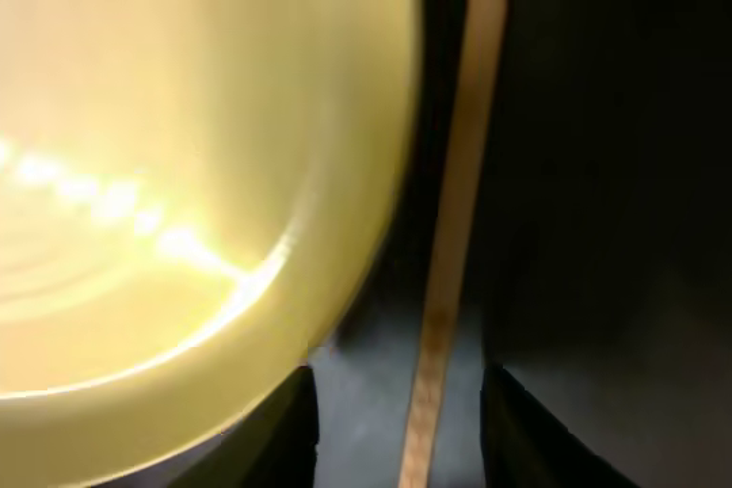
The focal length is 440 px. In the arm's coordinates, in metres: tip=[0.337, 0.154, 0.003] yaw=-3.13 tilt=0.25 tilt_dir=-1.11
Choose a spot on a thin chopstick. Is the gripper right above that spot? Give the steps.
Thin chopstick: at (456, 204)
Spot straight below the gripper: (393, 383)
Error right in the image ≈ 0.013 m
Error up in the image ≈ 0.042 m
Image right, in the arm's axes = (cos(yaw), sin(yaw)) = (cos(-3.13), sin(-3.13)) = (-1.000, -0.012)
Image up, in the arm's axes = (-sin(yaw), cos(yaw)) = (0.012, -1.000)
Move = error right · image right + error up · image up = 0.013 · (-1.000, -0.012) + 0.042 · (0.012, -1.000) = (-0.012, -0.042) m
New position = tip + move = (0.337, 0.154) + (-0.012, -0.042) = (0.325, 0.112) m
Distance to move = √((-0.012)² + (-0.042)²) = 0.044 m
Lined up (within 0.02 m)? 0.044 ≥ 0.02, so no
